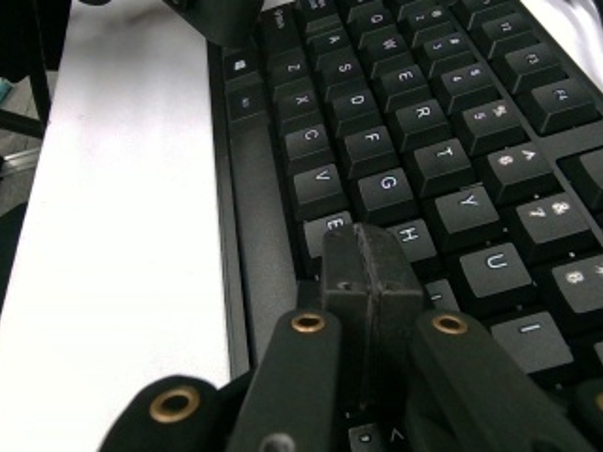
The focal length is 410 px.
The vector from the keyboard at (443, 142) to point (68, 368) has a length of 14 centimeters.
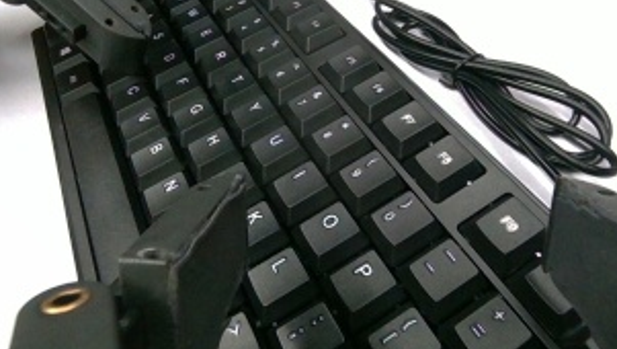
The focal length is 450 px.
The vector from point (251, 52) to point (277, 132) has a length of 5 centimeters.
